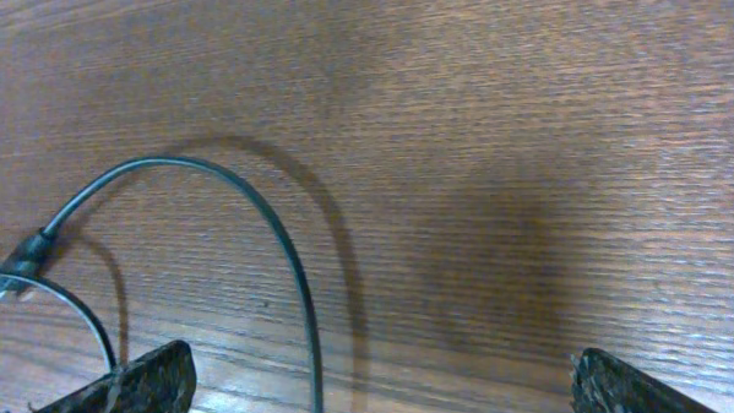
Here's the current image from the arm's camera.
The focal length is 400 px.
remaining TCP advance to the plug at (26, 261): 7.9 cm
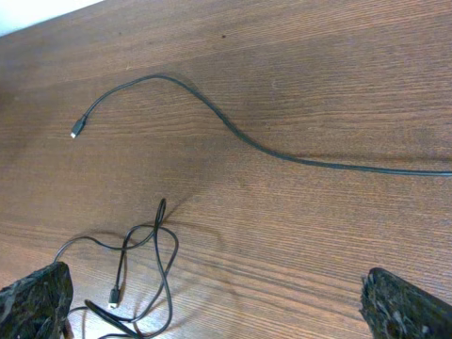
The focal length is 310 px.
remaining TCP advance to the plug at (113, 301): 19.4 cm
